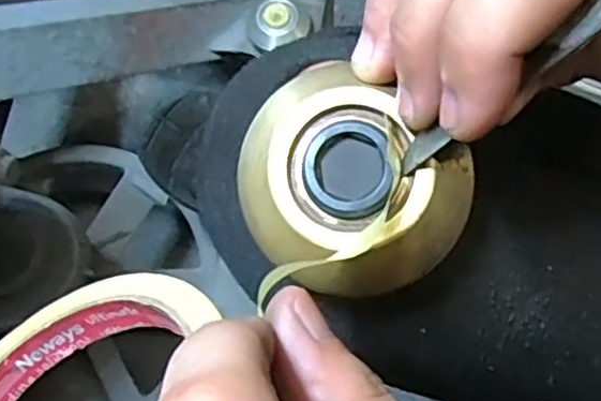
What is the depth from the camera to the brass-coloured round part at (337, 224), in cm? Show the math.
Opposite edges: (254, 116), (443, 259)
Physical size parallel to the image plane ≈ 6.3 cm
Size in the image = √((443 − 254)² + (259 − 116)²) = 237 px
Focal length ≈ 690 px
Depth = focal length × physical size ÷ size in the image = 690 × 6.3 ÷ 237 = 18.3 cm
